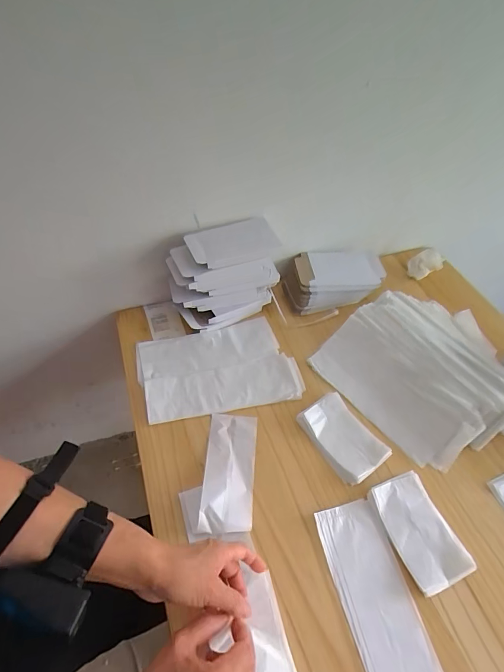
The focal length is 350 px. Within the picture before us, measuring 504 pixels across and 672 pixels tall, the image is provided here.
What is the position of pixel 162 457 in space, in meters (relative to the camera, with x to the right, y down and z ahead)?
(-0.133, 0.181, 0.523)

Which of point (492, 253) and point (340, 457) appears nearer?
point (340, 457)

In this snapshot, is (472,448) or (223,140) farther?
(472,448)

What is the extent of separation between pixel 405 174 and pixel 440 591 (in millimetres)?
678

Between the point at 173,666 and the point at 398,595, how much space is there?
11.04 inches

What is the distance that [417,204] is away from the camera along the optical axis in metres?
0.790

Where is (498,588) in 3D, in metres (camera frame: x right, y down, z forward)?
(0.309, 0.316, 0.440)

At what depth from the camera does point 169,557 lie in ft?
1.052

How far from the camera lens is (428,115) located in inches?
22.70

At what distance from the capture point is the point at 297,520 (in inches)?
18.78

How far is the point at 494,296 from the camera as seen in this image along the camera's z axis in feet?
3.707

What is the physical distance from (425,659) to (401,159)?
73.0 cm

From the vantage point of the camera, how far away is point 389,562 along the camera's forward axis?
1.463 ft

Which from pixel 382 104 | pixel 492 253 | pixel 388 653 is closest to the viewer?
pixel 388 653

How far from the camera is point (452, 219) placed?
86.7 centimetres

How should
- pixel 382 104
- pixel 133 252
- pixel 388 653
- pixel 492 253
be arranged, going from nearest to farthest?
1. pixel 388 653
2. pixel 382 104
3. pixel 133 252
4. pixel 492 253

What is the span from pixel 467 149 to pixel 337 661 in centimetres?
85.9

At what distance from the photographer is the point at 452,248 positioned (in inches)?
37.28

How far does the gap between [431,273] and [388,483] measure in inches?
19.29

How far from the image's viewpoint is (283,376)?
609 mm

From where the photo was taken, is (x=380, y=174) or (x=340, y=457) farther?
(x=380, y=174)

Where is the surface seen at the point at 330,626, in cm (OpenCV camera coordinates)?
(9.2, 33.9, 41.0)

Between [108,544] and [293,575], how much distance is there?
0.249 meters
